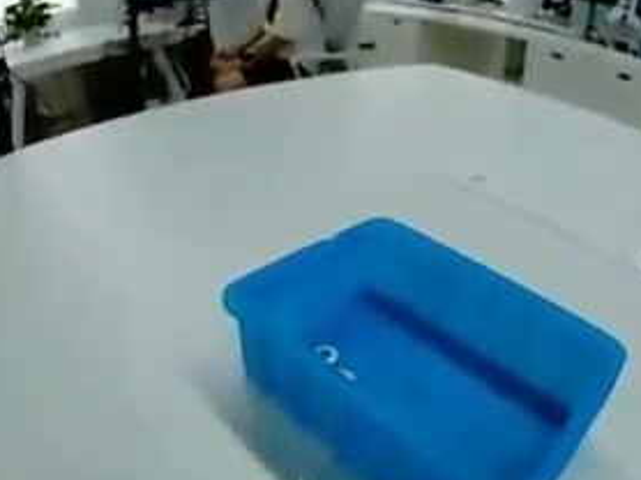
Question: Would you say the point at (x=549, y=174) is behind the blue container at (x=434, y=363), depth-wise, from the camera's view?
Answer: yes

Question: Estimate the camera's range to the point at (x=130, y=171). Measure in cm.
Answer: I'd estimate 48.9 cm.

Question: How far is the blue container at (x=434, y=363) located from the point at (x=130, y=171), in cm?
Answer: Looks like 38.0 cm.

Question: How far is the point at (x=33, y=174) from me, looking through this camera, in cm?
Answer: Estimated at 49.9 cm.

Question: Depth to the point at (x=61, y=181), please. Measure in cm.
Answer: Looks like 47.7 cm.

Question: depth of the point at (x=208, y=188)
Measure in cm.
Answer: Around 45.1 cm.

